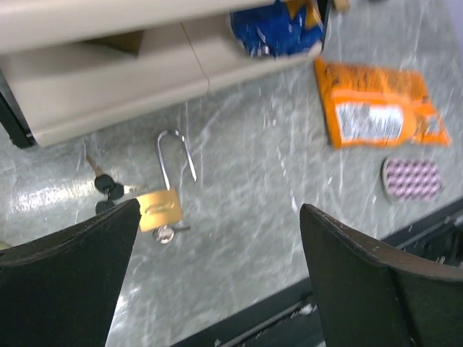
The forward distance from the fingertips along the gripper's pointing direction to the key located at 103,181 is 13.6 centimeters.
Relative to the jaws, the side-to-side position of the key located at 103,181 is 15.5 centimeters left.
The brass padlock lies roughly 23.7 centimeters from the fingertips.
